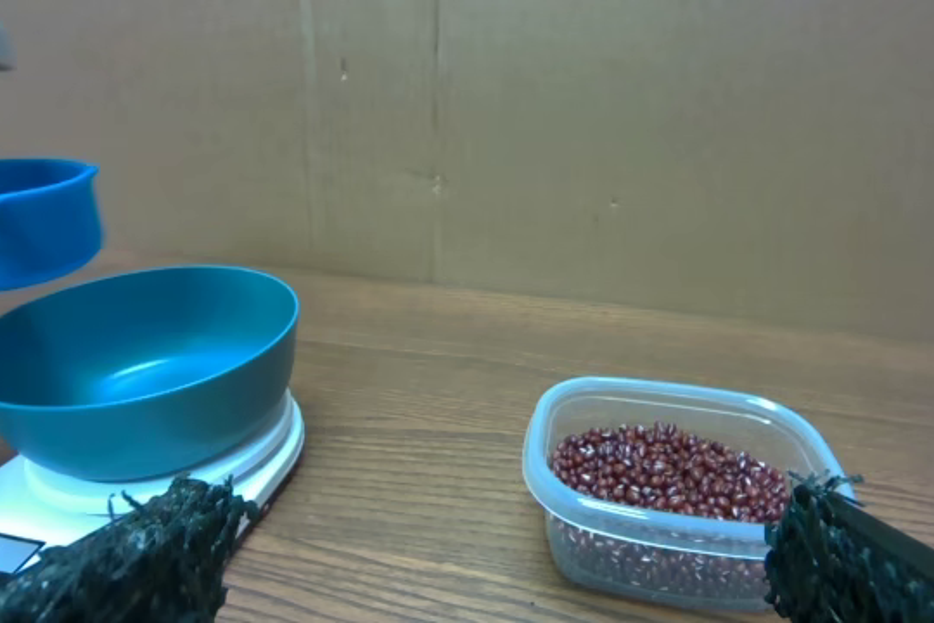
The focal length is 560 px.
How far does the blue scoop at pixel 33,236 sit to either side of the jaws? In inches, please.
Left by 9.0 inches.
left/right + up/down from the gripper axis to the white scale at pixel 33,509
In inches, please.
Left by 10.0 inches and down by 5.8 inches.
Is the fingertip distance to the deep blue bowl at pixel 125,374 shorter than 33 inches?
Yes.
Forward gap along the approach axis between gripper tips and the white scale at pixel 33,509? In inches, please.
Around 5.9 inches.
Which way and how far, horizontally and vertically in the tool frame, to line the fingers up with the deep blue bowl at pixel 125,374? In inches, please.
Left by 10.3 inches and down by 4.9 inches.
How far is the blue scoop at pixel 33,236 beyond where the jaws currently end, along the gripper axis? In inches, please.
Around 7.1 inches.
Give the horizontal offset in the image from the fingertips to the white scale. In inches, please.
Left by 10.0 inches.
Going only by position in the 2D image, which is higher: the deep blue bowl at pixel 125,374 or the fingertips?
The deep blue bowl at pixel 125,374.
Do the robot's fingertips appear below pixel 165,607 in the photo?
No.
